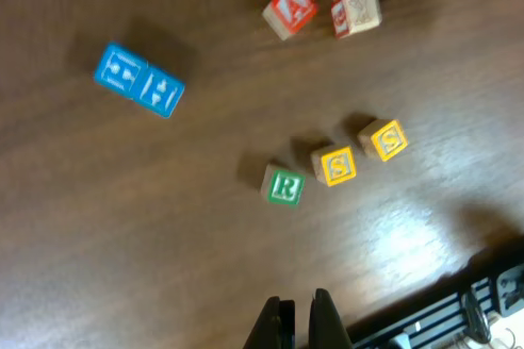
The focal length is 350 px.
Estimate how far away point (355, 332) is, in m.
0.419
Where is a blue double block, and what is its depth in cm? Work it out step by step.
Location: (126, 73)
Opposite edges: (130, 98), (148, 63)
Apparent size = sqrt((148 - 130)**2 + (98 - 63)**2) = 39 px
Actual size ~ 3.0 cm
Depth = focal length * actual size / apparent size = 350 * 3.0 / 39 = 26.9 cm
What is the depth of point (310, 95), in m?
0.333
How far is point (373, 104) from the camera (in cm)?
35.2
